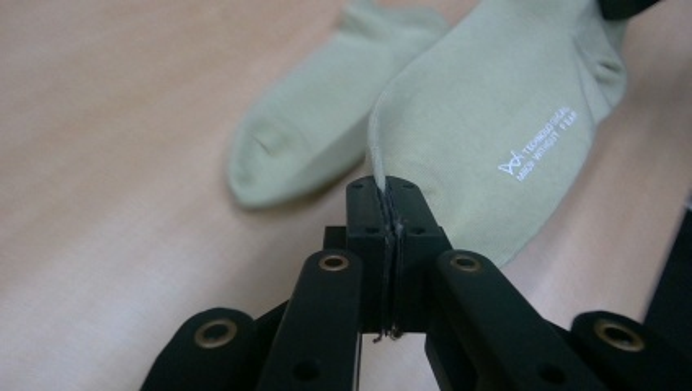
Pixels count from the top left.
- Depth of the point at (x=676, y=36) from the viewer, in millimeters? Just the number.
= 295
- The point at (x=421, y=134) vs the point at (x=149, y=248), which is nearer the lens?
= point at (x=421, y=134)
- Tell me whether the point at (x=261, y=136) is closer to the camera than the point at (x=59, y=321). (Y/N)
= N.
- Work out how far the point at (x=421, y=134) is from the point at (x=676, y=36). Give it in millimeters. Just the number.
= 317
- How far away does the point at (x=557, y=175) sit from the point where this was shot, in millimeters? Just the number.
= 128
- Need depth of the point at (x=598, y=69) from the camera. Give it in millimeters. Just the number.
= 166
